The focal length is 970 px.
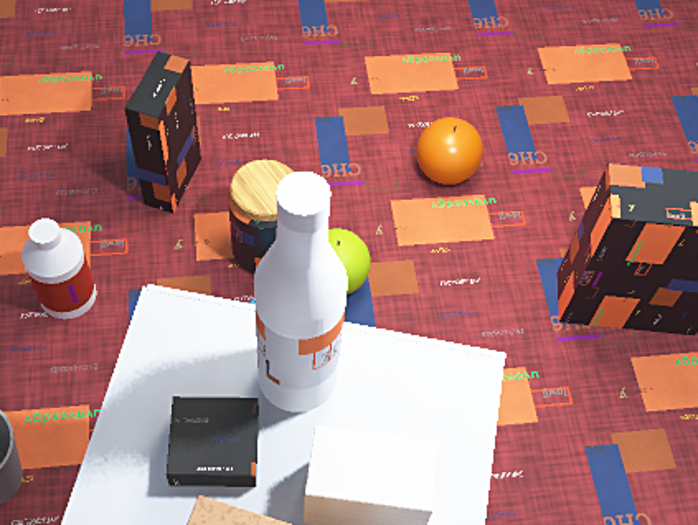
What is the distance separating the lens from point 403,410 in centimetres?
72.4

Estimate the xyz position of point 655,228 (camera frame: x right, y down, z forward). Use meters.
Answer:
(0.294, -0.032, 0.935)

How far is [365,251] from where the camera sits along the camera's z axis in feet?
3.496

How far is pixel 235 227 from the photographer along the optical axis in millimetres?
1048

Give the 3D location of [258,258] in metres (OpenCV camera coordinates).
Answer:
(-0.101, -0.004, 1.072)

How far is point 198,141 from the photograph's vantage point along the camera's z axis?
45.72 inches

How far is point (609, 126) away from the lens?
4.137ft

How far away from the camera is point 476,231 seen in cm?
115.9

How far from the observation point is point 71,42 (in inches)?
50.58

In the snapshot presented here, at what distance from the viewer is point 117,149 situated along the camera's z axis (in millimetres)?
1193

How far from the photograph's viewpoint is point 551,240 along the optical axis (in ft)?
3.801
